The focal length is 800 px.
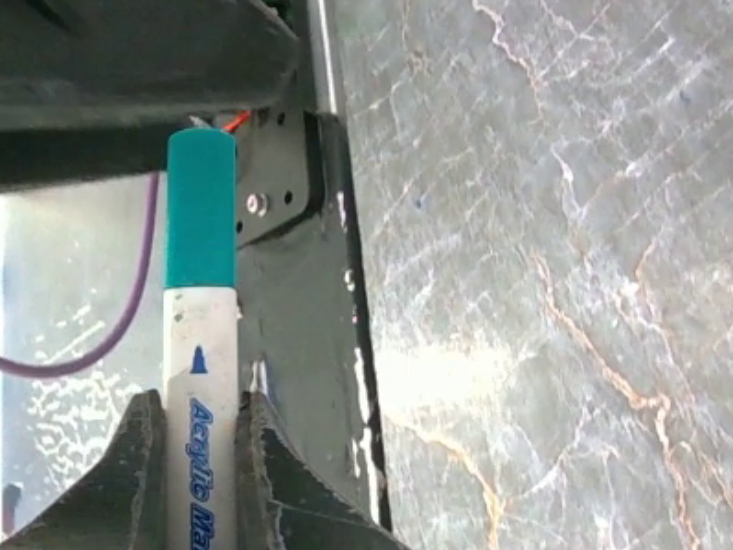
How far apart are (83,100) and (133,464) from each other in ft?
0.16

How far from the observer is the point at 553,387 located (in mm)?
263

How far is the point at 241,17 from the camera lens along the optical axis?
119mm

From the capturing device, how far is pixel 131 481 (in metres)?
0.09

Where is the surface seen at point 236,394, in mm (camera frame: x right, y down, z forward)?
(-22, 20, 129)

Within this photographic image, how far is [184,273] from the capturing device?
13.4cm

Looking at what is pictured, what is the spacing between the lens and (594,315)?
0.844 feet

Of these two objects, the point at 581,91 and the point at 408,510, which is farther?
the point at 408,510

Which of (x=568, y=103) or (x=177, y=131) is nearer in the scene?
(x=177, y=131)

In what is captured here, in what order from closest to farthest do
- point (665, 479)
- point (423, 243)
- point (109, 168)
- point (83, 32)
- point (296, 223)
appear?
1. point (83, 32)
2. point (109, 168)
3. point (665, 479)
4. point (423, 243)
5. point (296, 223)

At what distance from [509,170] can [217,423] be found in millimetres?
186

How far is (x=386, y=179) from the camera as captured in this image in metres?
0.33

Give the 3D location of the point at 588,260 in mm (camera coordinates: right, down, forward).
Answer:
(66, -4, 261)

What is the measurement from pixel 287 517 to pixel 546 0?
24.0 centimetres

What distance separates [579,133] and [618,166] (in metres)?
0.02

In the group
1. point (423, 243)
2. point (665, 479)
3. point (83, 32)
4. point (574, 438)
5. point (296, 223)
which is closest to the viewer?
point (83, 32)

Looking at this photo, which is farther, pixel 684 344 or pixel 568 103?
pixel 568 103

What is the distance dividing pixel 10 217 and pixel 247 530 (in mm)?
671

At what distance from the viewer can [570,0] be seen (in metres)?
0.28

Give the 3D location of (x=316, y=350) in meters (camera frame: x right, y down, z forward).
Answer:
(-0.023, 0.033, 0.349)

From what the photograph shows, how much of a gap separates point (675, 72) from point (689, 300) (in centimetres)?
6.6

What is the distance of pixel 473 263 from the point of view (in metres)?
0.29

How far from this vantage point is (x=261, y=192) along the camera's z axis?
1.246 feet
